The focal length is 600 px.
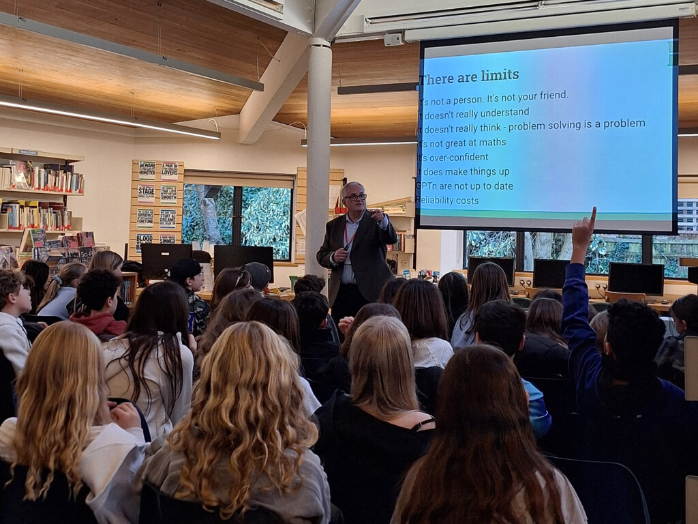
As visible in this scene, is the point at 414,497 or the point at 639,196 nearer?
the point at 414,497

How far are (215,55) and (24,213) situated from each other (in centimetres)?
328

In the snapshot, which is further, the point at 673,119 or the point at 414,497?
the point at 673,119

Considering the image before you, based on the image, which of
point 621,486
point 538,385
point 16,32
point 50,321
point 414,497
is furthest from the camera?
point 16,32

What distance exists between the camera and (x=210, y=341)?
258 cm

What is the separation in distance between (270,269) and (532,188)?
139 inches

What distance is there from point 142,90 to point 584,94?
17.2ft

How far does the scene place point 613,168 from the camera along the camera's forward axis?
339cm

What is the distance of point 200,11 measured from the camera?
195 inches

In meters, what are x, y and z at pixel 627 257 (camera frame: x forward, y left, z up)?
(8.60, -3.99, 0.06)

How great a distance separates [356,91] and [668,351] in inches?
176

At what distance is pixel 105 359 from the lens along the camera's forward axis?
6.94 feet

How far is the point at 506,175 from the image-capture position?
12.0 feet

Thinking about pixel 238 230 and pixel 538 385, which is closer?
pixel 538 385

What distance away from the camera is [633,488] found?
1.37m

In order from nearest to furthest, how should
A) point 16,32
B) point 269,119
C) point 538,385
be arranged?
point 538,385
point 16,32
point 269,119

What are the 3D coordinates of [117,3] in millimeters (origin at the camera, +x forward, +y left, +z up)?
(4805, 1853, 2066)

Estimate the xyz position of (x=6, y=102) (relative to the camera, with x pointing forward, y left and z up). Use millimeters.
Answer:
(6355, 3628, 1686)

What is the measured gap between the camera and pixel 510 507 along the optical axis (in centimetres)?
111

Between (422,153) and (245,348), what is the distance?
2693 millimetres

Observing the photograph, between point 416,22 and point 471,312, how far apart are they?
2.95 meters

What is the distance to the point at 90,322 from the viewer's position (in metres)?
2.57

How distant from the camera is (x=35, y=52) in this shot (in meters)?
5.66
